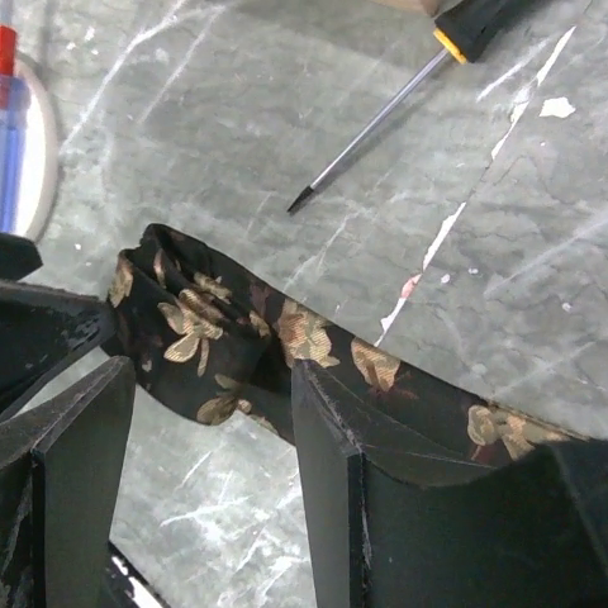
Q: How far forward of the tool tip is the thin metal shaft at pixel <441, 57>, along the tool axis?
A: 9.5 centimetres
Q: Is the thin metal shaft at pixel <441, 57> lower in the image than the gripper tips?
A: no
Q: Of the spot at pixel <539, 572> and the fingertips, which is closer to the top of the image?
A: the fingertips
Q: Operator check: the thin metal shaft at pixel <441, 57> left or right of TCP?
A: right
